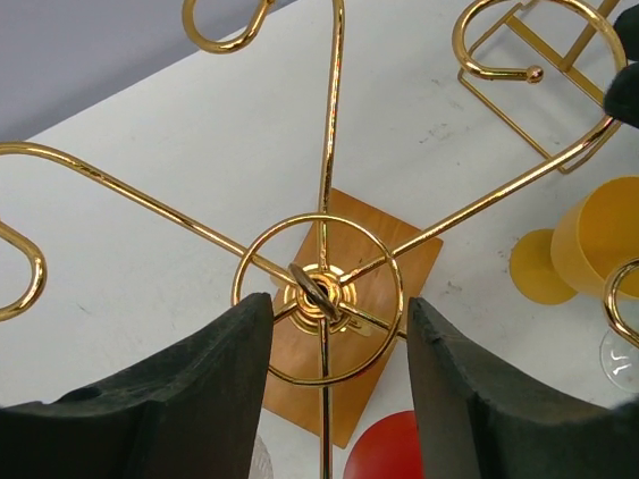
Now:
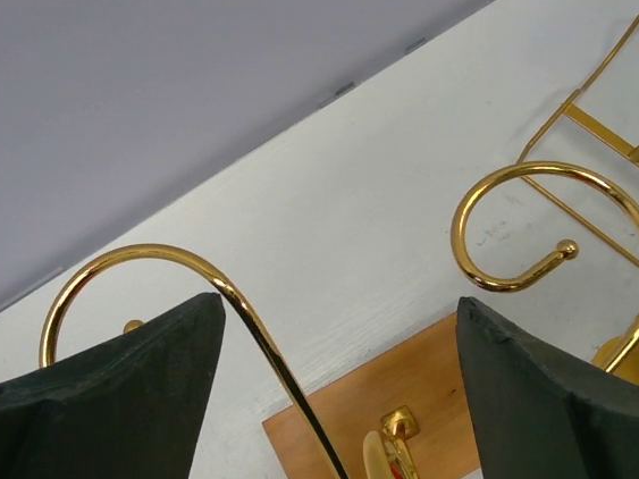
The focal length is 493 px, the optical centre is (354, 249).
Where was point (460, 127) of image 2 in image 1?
[412, 35]
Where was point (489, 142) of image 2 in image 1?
[438, 50]
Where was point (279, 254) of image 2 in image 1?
[235, 140]
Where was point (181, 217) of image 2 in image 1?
[141, 99]
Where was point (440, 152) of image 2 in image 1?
[392, 56]
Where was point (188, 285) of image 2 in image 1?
[146, 163]
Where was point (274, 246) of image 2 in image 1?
[230, 132]
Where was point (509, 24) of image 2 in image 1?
out of view
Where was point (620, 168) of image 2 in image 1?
[551, 83]
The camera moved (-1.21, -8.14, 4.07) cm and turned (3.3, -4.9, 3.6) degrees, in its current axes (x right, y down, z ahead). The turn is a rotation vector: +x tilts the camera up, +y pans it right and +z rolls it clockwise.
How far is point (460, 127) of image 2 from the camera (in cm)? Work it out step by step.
In image 1: (412, 35)
Lens distortion: small
Without the rotation = (412, 35) rotated by (-3.3, 4.9, -3.6) degrees = (441, 61)
Disparity in y = 61 − 127 = -66 px
Pixels from centre = 61 − 249 = -188 px
Depth = (focal length × move down − pixels from centre × move ahead) ÷ disparity = (493 × (-8.14) − (-188) × 4.07) ÷ (-66) = (-4013.02 − (-765.16)) ÷ (-66) = -3247.86 ÷ (-66) = 49.2 cm
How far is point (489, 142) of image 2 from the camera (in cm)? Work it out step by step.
In image 1: (438, 50)
Lens distortion: small
Without the rotation = (438, 50) rotated by (-3.3, 4.9, -3.6) degrees = (468, 73)
Disparity in y = 73 − 142 = -69 px
Pixels from centre = 73 − 249 = -176 px
Depth = (focal length × move down − pixels from centre × move ahead) ÷ disparity = (493 × (-8.14) − (-176) × 4.07) ÷ (-69) = (-4013.02 − (-716.32)) ÷ (-69) = -3296.7 ÷ (-69) = 47.8 cm
